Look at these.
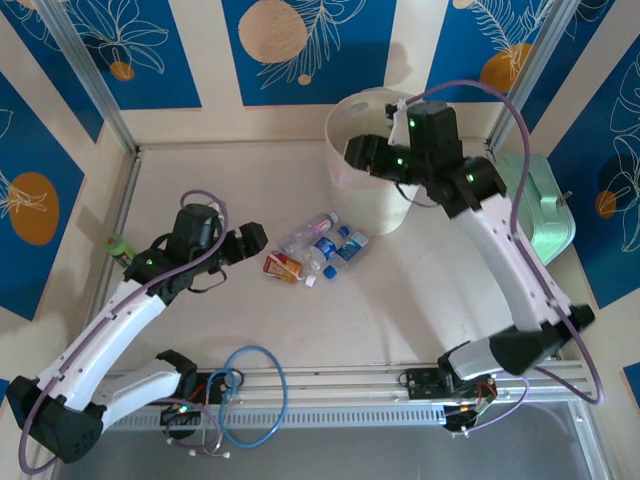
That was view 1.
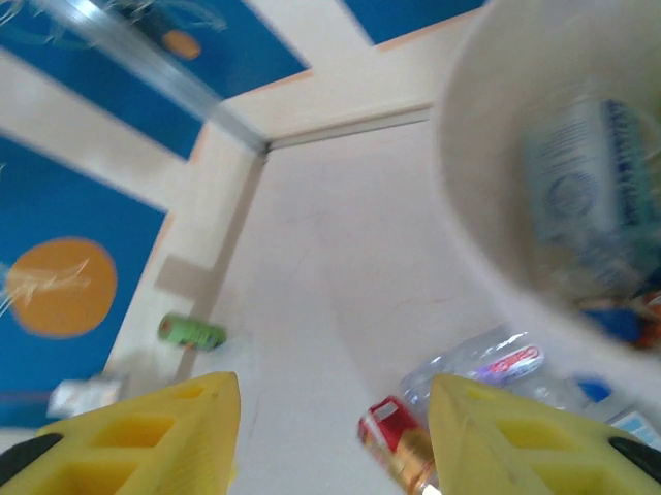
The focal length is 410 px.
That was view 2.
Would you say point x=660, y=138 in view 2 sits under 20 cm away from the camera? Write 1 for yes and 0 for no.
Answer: 0
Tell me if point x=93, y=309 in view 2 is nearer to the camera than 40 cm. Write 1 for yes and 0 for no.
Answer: 0
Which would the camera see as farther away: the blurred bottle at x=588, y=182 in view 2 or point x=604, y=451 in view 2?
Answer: The blurred bottle at x=588, y=182 in view 2
